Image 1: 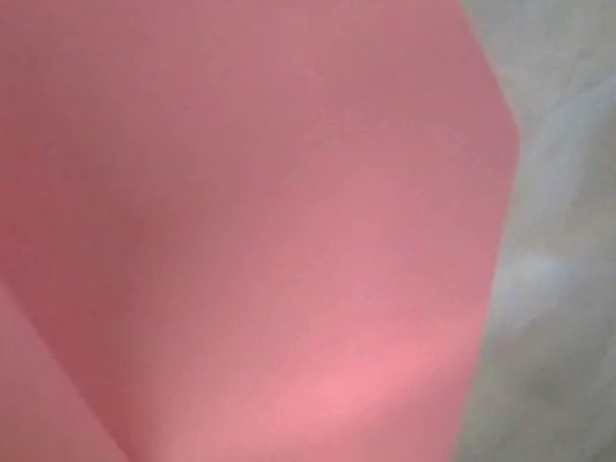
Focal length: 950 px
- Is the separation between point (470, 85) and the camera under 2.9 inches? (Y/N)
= N
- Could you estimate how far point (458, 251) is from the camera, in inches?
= 4.3
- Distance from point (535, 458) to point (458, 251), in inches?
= 1.9
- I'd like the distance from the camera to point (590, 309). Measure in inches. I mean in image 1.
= 5.3
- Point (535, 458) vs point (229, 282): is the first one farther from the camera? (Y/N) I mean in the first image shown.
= Y
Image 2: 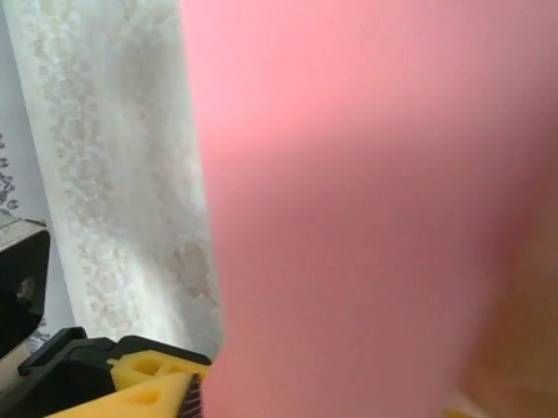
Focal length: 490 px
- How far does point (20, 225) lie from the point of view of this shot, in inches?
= 6.3
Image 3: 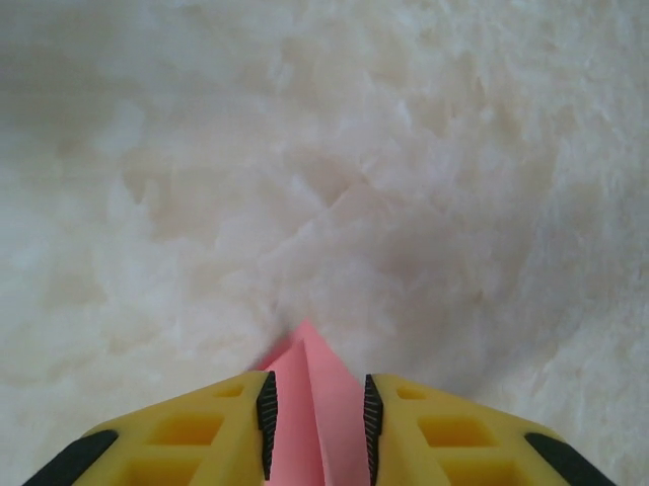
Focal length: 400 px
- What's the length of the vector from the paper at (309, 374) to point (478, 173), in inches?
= 7.1
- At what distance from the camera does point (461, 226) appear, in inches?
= 10.8
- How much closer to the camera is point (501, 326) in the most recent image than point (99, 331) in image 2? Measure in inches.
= 8.3
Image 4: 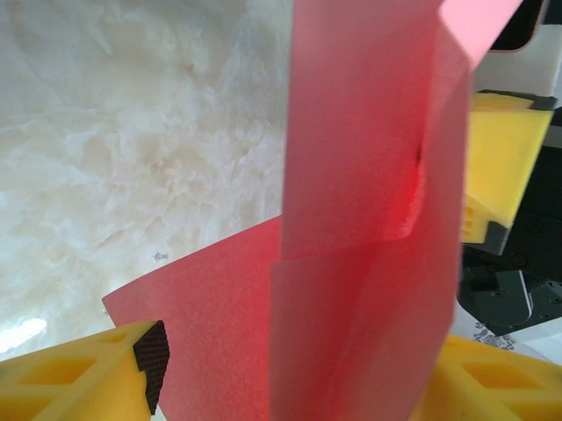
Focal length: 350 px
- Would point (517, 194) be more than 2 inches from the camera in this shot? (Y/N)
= Y
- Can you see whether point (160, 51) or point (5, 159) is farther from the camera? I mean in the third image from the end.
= point (5, 159)
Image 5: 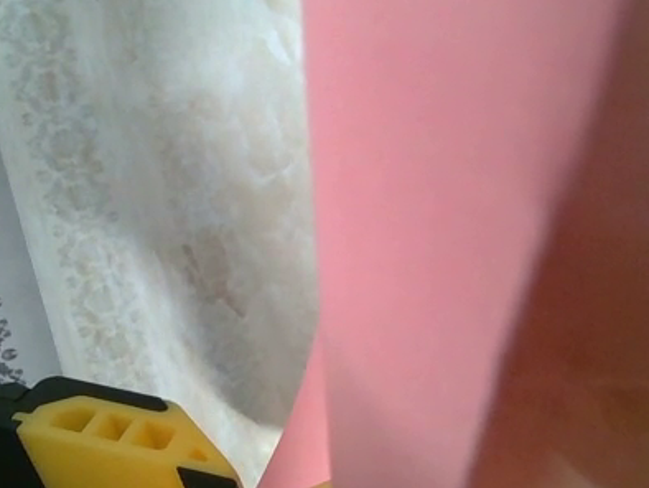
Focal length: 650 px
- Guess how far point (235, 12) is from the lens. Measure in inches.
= 6.0
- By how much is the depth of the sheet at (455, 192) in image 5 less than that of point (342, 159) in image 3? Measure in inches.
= 4.8
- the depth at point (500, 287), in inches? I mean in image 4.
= 9.0
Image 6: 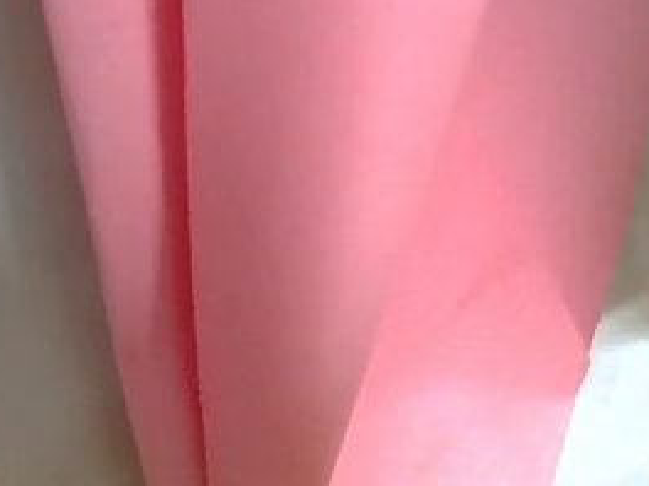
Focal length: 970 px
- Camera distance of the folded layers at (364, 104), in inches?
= 3.1
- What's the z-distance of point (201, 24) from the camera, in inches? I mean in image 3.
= 7.0
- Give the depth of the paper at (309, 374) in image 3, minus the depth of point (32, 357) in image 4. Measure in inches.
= 5.8
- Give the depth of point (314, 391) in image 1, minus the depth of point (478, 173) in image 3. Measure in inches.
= -7.1
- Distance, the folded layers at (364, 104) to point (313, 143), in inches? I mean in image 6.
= 0.2
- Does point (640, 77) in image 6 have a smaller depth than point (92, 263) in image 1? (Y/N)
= N
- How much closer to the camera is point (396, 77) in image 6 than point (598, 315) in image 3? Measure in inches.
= 11.8
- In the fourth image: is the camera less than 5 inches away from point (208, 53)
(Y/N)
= N
